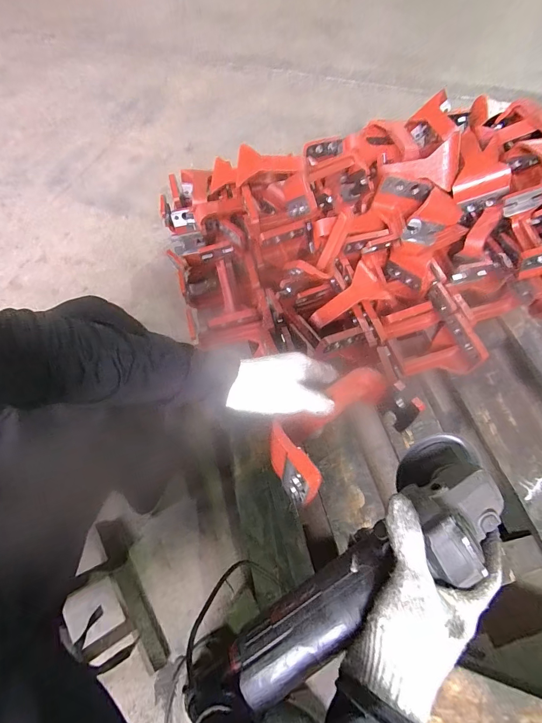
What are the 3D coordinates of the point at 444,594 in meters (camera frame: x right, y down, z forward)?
(0.133, 0.179, 0.270)

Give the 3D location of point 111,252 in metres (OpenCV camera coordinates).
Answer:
(-0.484, -0.329, 1.064)

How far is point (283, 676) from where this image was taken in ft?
0.892

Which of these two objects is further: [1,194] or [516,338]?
[1,194]

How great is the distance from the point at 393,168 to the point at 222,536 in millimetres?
840

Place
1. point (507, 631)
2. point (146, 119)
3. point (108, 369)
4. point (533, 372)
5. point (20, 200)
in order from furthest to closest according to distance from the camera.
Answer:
point (146, 119) > point (20, 200) > point (533, 372) > point (507, 631) > point (108, 369)

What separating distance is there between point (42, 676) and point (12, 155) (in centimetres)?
166.7

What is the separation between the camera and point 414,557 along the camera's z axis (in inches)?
10.40

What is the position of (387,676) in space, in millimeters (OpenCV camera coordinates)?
(76, 207, 231)

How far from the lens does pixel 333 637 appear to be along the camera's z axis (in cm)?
27.6

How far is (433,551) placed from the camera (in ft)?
0.895

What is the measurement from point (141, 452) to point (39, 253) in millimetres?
742

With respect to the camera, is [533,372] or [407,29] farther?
[407,29]

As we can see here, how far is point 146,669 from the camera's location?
60.7 centimetres

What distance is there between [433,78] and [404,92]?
12.4cm

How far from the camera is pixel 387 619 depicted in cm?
24.6

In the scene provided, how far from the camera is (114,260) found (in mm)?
1051

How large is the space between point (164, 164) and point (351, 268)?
35.48 inches

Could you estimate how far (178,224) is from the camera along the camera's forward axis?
88.8 centimetres

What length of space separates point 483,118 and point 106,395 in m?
1.122

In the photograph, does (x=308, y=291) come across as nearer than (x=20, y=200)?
Yes

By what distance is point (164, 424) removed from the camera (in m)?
0.742

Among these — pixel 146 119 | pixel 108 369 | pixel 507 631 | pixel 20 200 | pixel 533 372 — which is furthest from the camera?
pixel 146 119
